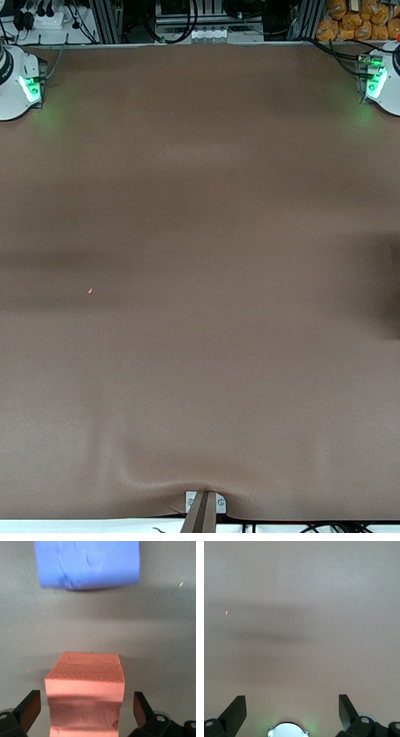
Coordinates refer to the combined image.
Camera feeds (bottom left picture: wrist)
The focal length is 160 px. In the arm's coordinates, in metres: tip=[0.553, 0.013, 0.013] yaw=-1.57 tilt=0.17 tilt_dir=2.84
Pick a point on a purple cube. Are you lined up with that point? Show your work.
Purple cube: at (87, 563)
Where the gripper would land: (87, 700)
Offset right in the image ≈ 0.009 m
Offset up in the image ≈ 0.122 m
Image right, in the arm's axes = (cos(yaw), sin(yaw)) = (cos(-1.57), sin(-1.57)) = (0.001, -1.000)
Image up, in the arm's axes = (-sin(yaw), cos(yaw)) = (1.000, 0.001)
Move = offset right * image right + offset up * image up = 0.009 * (0.001, -1.000) + 0.122 * (1.000, 0.001) = (0.122, -0.009) m
Target = tip + move = (0.553, 0.013) + (0.122, -0.009) = (0.675, 0.004) m
Distance to move = sqrt(0.122^2 + (-0.009)^2) = 0.122 m
Lined up (within 0.02 m)? 0.122 >= 0.02, so no
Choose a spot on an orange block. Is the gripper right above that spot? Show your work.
Orange block: at (84, 696)
Where the gripper would land: (87, 700)
Offset right in the image ≈ 0.003 m
Offset up in the image ≈ 0.032 m
Image right, in the arm's axes = (cos(yaw), sin(yaw)) = (cos(-1.57), sin(-1.57)) = (0.001, -1.000)
Image up, in the arm's axes = (-sin(yaw), cos(yaw)) = (1.000, 0.001)
Move = offset right * image right + offset up * image up = 0.003 * (0.001, -1.000) + 0.032 * (1.000, 0.001) = (0.032, -0.003) m
Target = tip + move = (0.553, 0.013) + (0.032, -0.003) = (0.585, 0.010) m
Distance to move = sqrt(0.032^2 + (-0.003)^2) = 0.032 m
Lined up (within 0.02 m)? 0.032 >= 0.02, so no
